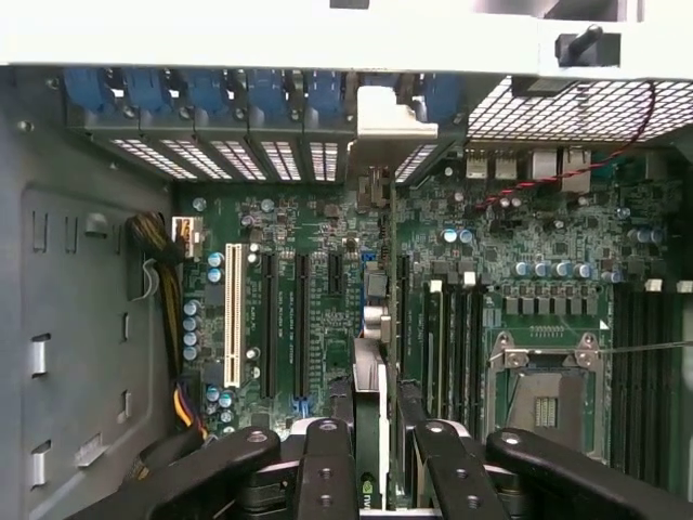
(1) what is distance of the CPU socket at [541, 401] to the camera
1: 0.09m
2: 0.27m
3: 0.47m
4: 0.15m
Solution: 2
(2) What's the camera depth reading for pixel [666, 447]?
1: 0.19m
2: 0.14m
3: 0.27m
4: 0.10m
Solution: 3
(3) Am I right that pixel [38, 268] is closer to the camera than the motherboard at [324, 325], or not?
1: Yes
2: No
Solution: 1
(4) How far back from the lens is the gpu at [373, 401]?
1: 0.30m
2: 0.06m
3: 0.14m
Solution: 3
(5) Find the distance between pixel [17, 287] and the camera.
1: 0.07m
2: 0.25m
3: 0.14m
Solution: 3
(6) If I'm looking through this camera, how far away is pixel [454, 260]?
1: 0.27m
2: 0.16m
3: 0.46m
Solution: 1
(7) What's the distance to pixel [247, 369] from the camera position?
1: 0.14m
2: 0.26m
Solution: 2
(8) Along the viewing direction, how far away is pixel [602, 147]?
1: 0.16m
2: 0.24m
Solution: 2
